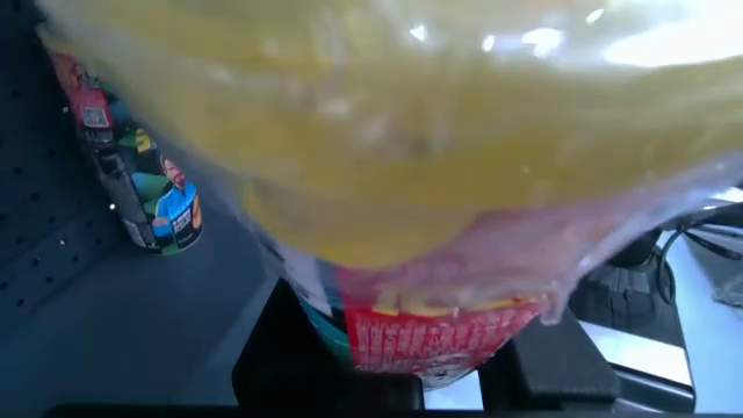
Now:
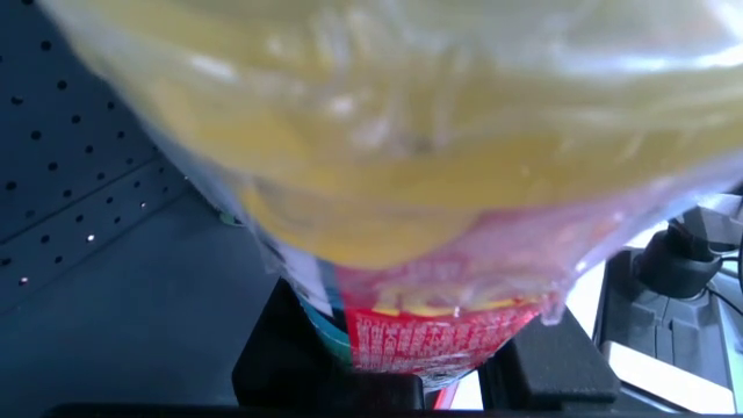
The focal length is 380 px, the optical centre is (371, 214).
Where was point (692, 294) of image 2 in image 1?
[641, 261]
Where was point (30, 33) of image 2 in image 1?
out of view
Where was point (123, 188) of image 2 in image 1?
[76, 229]
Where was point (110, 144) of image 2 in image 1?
[55, 190]
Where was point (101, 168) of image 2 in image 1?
[49, 214]
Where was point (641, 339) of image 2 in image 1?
[599, 311]
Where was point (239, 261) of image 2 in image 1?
[198, 285]
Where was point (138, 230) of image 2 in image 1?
[97, 267]
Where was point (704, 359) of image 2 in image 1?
[656, 322]
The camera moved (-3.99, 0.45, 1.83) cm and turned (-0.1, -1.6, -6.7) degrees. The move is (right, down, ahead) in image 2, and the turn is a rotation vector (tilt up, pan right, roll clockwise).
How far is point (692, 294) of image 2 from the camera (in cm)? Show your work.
Match in image 1: (641, 261)
Lens distortion: small
With the camera's turn undone = (641, 261) rotated by (0.1, 1.6, 6.7) degrees = (650, 294)
Shift in x = 650 - 692 = -42 px
Pixels from centre = 650 - 371 = 279 px
Depth = (focal length * move right - pixels from centre * move ahead) / shift = (380 * (-3.99) - 279 * 1.83) / (-42) = (-1516.2 - 510.57) / (-42) = -2026.77 / (-42) = 48.3 cm
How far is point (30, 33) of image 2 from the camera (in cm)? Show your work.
Match in image 1: out of view, so can't triangulate
Estimated depth ≈ 21.2 cm
